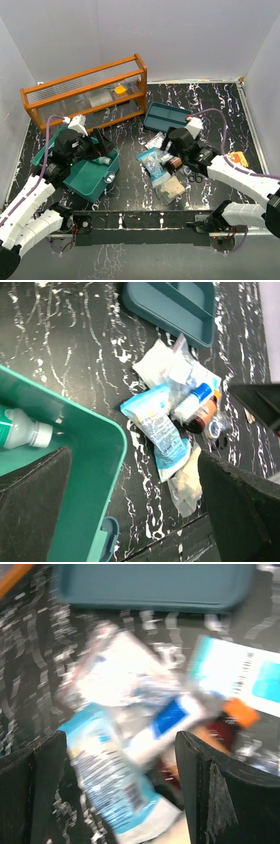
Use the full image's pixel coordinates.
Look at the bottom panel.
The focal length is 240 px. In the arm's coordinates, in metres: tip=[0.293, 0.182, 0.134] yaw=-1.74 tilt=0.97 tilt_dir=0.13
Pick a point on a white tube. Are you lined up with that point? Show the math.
White tube: pixel (165, 720)
Going straight down, the gripper lands at: (152, 729)
Error right in the image ≈ 0.013 m
Error up in the image ≈ 0.009 m
Image right, in the arm's axes = (cos(yaw), sin(yaw)) = (cos(-1.74), sin(-1.74)) = (-0.168, -0.986)
Image up, in the arm's axes = (-sin(yaw), cos(yaw)) = (0.986, -0.168)
Move = error right × image right + error up × image up = 0.013 × (-0.168, -0.986) + 0.009 × (0.986, -0.168) = (0.007, -0.014) m
New position = tip + move = (0.293, 0.182) + (0.007, -0.014) = (0.300, 0.168) m
Length of the move = √(0.007² + (-0.014)²) = 0.016 m
Lined up (within 0.02 m)? 0.016 < 0.02, so yes
